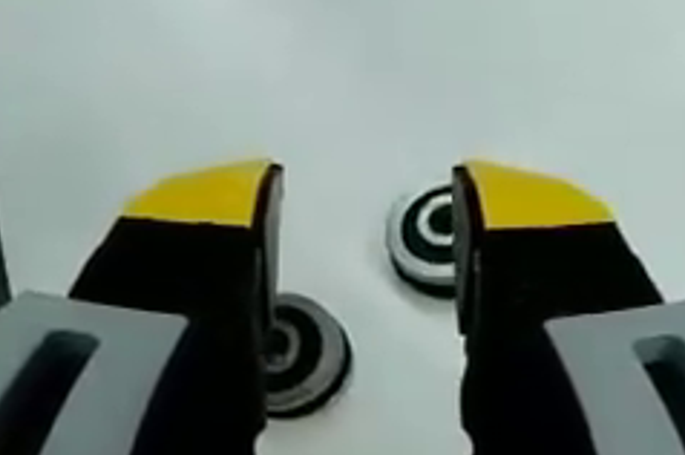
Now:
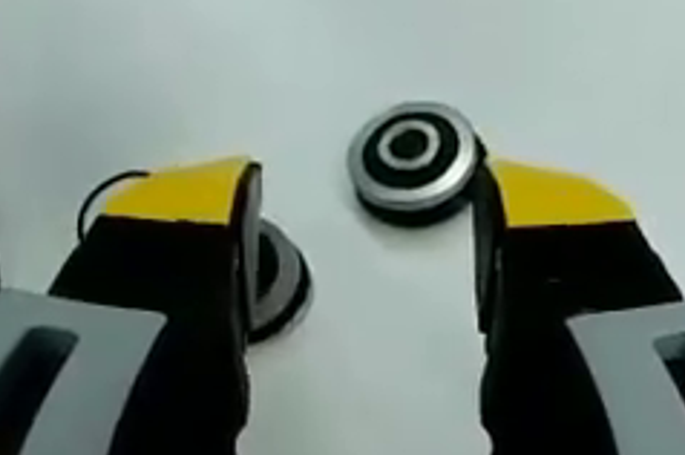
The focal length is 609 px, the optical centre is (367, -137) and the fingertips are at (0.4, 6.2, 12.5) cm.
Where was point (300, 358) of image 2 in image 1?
[344, 428]
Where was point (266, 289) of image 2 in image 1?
[311, 369]
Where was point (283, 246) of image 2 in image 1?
[325, 323]
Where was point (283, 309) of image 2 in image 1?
[328, 386]
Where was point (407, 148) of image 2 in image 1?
[444, 223]
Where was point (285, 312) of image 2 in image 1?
[330, 388]
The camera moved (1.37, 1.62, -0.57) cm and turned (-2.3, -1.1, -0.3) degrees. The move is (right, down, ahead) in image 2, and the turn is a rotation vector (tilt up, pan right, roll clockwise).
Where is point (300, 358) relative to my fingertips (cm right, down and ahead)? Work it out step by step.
Same point in image 1: (344, 428)
Lens distortion: too large to triangulate
Estimated depth ≈ 13.3 cm
Right of the camera ≈ -1.9 cm
Down from the camera ≈ 14.4 cm
Offset = (right, down, depth) - fingertips = (-1.9, 14.4, 13.3) - (0.4, 6.2, 12.5) = (-2.3, 8.2, 0.8) cm
Would closing now pinch that exact spot? no
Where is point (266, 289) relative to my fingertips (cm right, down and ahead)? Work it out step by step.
Same point in image 1: (311, 369)
Lens distortion: too large to triangulate
Estimated depth ≈ 14.2 cm
Right of the camera ≈ -2.9 cm
Down from the camera ≈ 12.2 cm
Offset = (right, down, depth) - fingertips = (-2.9, 12.2, 14.2) - (0.4, 6.2, 12.5) = (-3.3, 6.0, 1.7) cm
Would closing now pinch that exact spot? no
